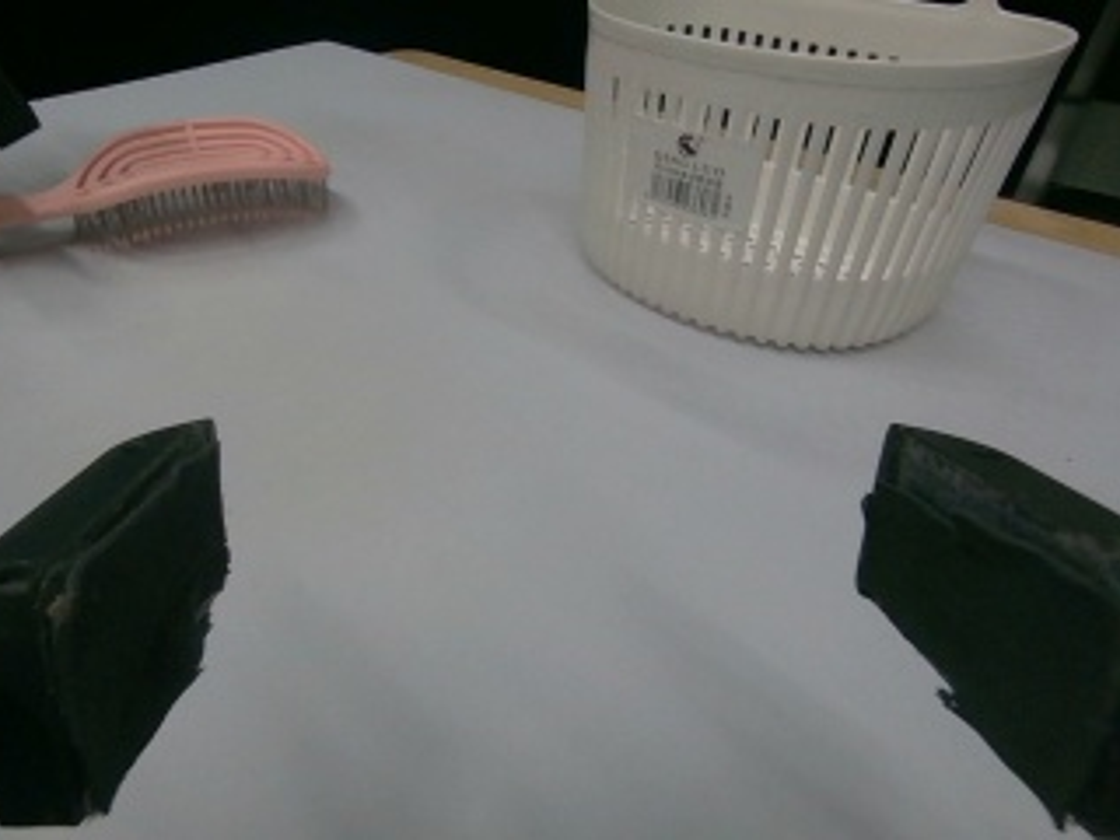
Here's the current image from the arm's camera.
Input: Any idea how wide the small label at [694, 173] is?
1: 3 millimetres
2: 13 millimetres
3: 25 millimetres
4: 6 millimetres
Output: 3
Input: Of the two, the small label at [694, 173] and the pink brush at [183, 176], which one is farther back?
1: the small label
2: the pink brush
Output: 2
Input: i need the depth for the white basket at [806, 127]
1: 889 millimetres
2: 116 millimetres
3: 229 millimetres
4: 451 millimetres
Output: 3
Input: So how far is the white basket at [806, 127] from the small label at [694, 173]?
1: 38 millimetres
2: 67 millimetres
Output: 1
